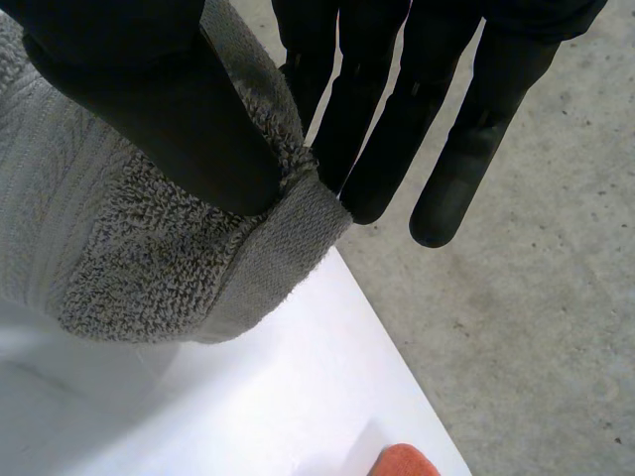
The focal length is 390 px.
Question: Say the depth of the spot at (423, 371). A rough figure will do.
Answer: 0.64 metres or so.

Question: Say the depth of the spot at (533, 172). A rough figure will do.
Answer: 0.56 metres or so.

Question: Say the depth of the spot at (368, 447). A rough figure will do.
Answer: 0.41 metres or so.

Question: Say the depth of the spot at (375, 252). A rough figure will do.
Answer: 0.66 metres or so.

